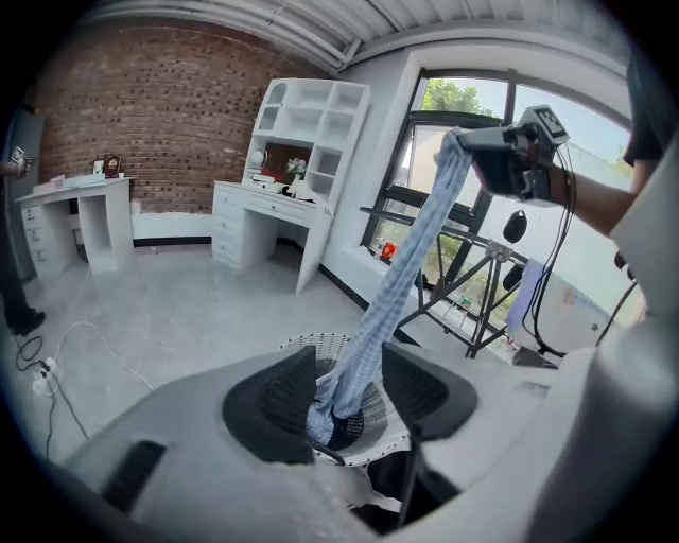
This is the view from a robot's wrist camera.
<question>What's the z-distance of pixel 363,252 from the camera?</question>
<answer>157 cm</answer>
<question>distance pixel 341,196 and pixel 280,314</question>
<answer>125 cm</answer>
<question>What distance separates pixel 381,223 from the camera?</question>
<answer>167 cm</answer>
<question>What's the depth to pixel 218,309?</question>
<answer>88 cm</answer>
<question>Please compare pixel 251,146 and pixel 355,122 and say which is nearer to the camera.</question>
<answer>pixel 355,122</answer>
